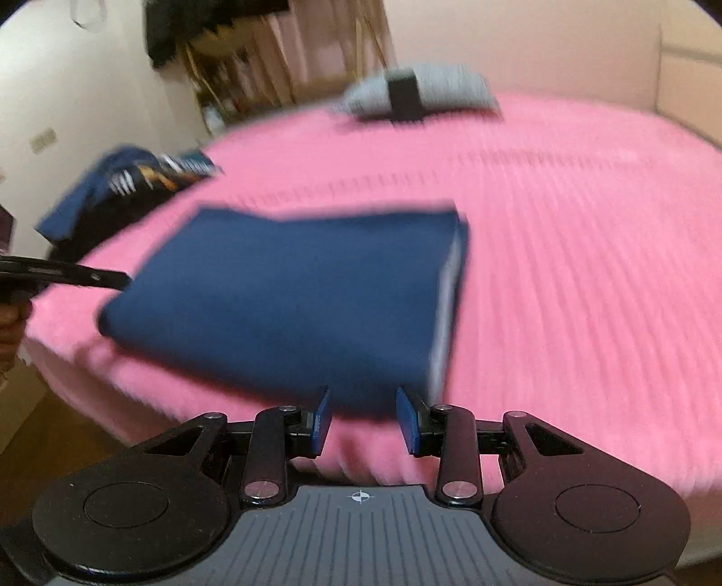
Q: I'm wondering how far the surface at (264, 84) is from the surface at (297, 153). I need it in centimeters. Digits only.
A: 211.6
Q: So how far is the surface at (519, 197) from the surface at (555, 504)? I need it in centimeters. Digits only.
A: 38.3
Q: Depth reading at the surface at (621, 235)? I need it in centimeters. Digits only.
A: 25.8
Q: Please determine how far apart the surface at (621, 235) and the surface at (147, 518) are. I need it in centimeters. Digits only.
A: 39.3
